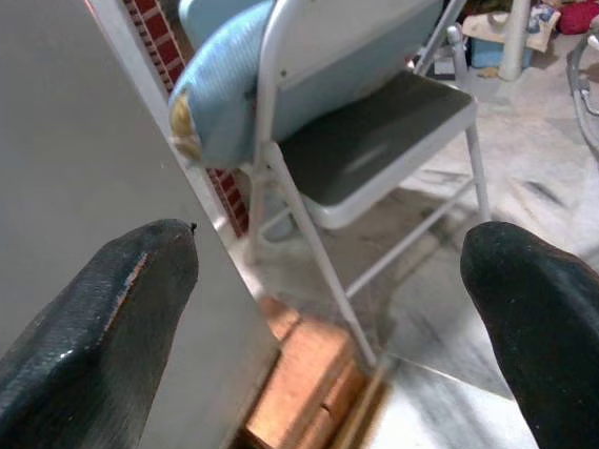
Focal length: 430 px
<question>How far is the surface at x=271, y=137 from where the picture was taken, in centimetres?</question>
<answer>56.2 centimetres</answer>
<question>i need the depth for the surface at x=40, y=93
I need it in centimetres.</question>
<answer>30.9 centimetres</answer>
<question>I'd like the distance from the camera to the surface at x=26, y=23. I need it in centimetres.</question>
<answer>29.4 centimetres</answer>
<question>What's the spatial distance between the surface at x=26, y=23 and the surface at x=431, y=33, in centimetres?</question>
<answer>63.6 centimetres</answer>
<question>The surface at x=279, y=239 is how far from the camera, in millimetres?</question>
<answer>1143 millimetres</answer>
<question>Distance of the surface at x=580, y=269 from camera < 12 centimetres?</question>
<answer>Yep</answer>
